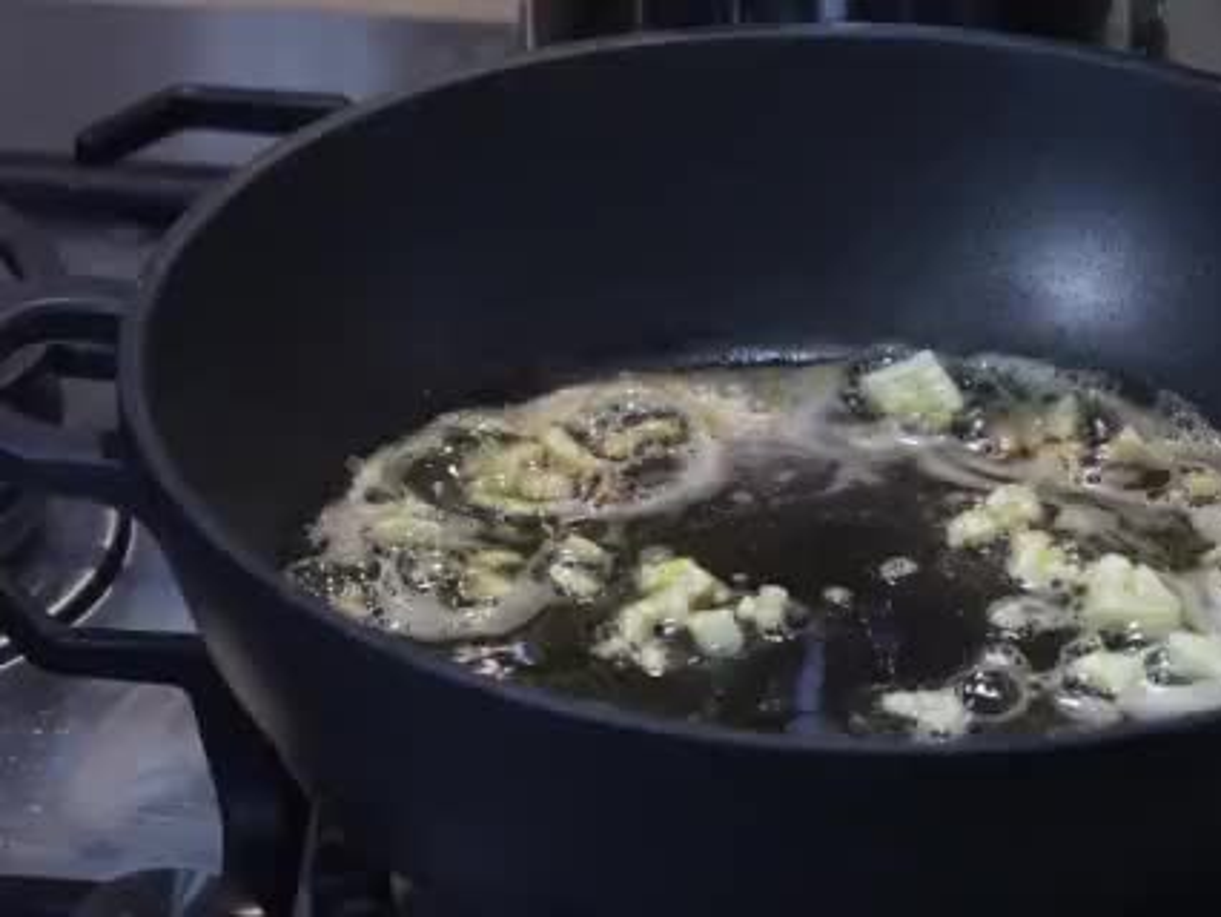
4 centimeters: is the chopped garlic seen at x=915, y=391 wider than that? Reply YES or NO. NO
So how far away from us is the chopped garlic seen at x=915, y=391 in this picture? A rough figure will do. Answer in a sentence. It's roughly 82 centimeters from the lens.
